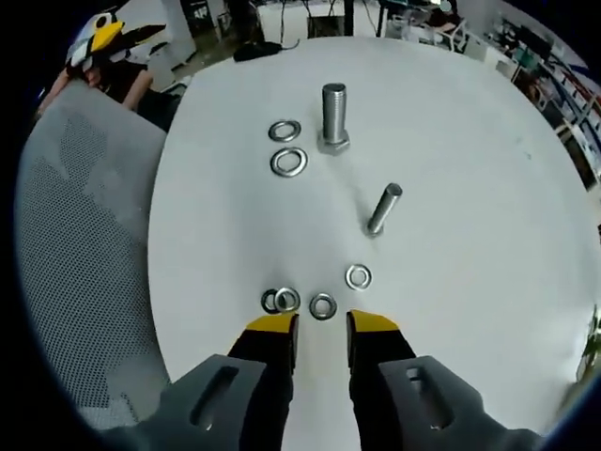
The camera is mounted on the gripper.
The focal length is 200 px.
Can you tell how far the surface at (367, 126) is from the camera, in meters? 0.195 m
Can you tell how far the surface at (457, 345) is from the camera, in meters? 0.109 m
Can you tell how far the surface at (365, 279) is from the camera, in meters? 0.138 m
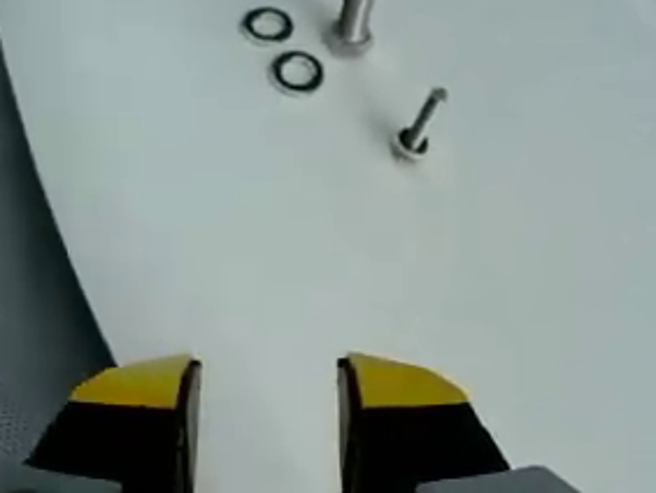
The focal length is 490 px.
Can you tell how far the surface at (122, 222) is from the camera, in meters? 0.254 m
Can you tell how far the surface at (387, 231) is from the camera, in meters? 0.281 m
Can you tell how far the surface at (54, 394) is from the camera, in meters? 0.221 m
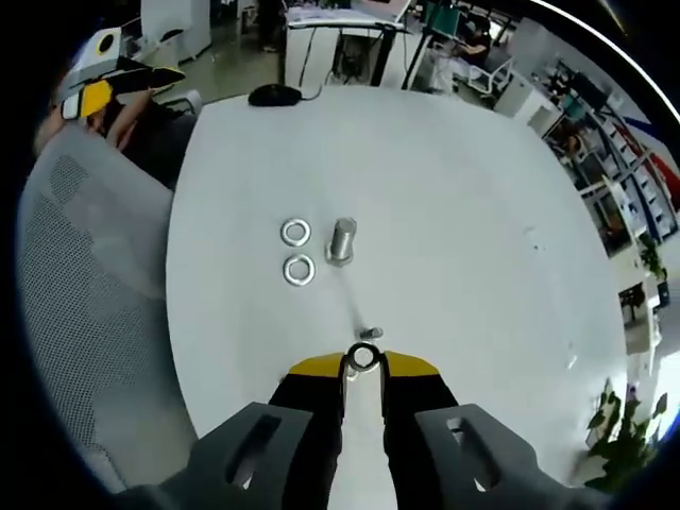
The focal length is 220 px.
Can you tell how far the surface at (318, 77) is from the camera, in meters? 1.515 m
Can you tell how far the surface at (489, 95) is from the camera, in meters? 2.262 m
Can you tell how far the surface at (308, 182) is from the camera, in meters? 0.292 m
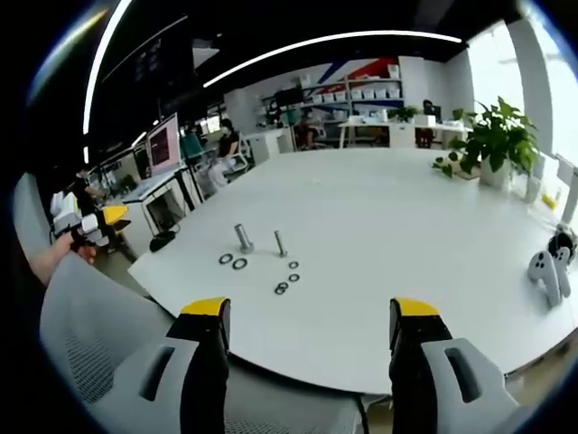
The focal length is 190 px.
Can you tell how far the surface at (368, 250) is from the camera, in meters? 0.356 m
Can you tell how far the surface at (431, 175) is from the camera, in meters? 0.613 m
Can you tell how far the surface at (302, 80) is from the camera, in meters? 4.740 m
